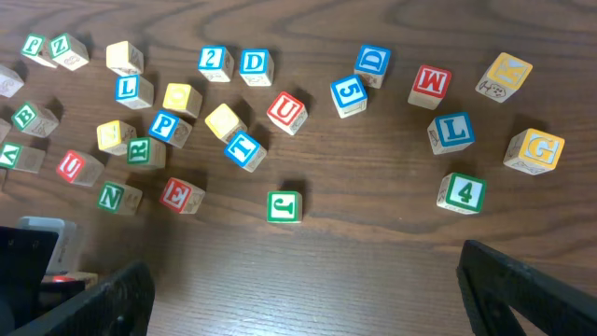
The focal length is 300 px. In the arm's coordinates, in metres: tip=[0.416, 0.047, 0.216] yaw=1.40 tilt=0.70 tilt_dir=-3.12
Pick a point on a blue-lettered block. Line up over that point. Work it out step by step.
Blue-lettered block: at (451, 133)
Going straight down, the gripper lands at: (332, 256)
Offset right in the image ≈ 0.116 m
Offset up in the image ≈ 0.111 m
Image right, in the arm's axes = (cos(yaw), sin(yaw)) = (cos(1.40), sin(1.40)) = (0.170, 0.985)
Image up, in the arm's axes = (-sin(yaw), cos(yaw)) = (-0.985, 0.170)
Move = offset right × image right + offset up × image up = 0.116 × (0.170, 0.985) + 0.111 × (-0.985, 0.170) = (-0.090, 0.133) m
Target = tip + move = (0.416, 0.047) + (-0.090, 0.133) = (0.326, 0.180) m
Distance to move = √((-0.090)² + 0.133²) = 0.161 m
Lined up already (within 0.02 m)? 0.161 ≥ 0.02, so no
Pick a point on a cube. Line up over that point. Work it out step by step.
Cube: at (461, 196)
Going straight down, the gripper lands at: (332, 256)
Offset right in the image ≈ 0.118 m
Offset up in the image ≈ 0.053 m
Image right, in the arm's axes = (cos(yaw), sin(yaw)) = (cos(1.40), sin(1.40)) = (0.170, 0.985)
Image up, in the arm's axes = (-sin(yaw), cos(yaw)) = (-0.985, 0.170)
Move = offset right × image right + offset up × image up = 0.118 × (0.170, 0.985) + 0.053 × (-0.985, 0.170) = (-0.032, 0.125) m
Target = tip + move = (0.416, 0.047) + (-0.032, 0.125) = (0.384, 0.172) m
Distance to move = √((-0.032)² + 0.125²) = 0.129 m
Lined up already (within 0.02 m)? 0.129 ≥ 0.02, so no
